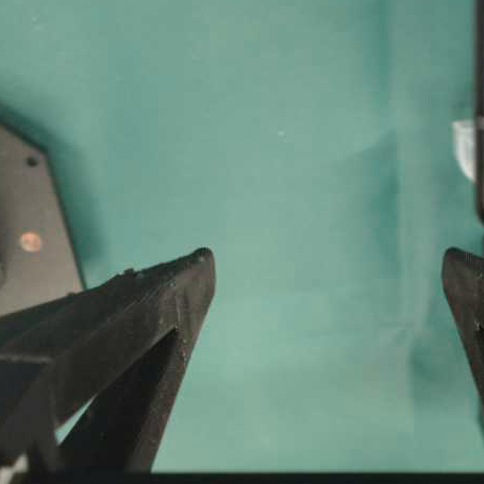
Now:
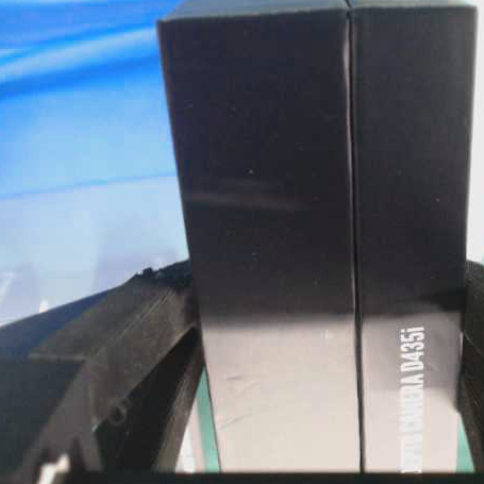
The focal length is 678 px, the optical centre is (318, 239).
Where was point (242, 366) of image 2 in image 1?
out of view
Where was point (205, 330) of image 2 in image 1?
moved
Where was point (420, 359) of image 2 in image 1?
out of view
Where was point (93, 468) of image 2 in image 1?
on the gripper
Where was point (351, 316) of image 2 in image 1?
out of view
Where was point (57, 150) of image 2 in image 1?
out of view
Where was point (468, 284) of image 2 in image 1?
on the gripper
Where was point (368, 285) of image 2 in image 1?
out of view
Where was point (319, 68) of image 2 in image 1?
out of view
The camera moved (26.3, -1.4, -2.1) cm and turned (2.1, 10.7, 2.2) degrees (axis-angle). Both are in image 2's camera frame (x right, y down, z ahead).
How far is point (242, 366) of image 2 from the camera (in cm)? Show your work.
In image 1: out of view, so can't triangulate
Depth ≈ 13.3 cm
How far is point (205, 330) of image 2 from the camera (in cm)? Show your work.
In image 1: it moved, so can't triangulate
Depth ≈ 12.9 cm
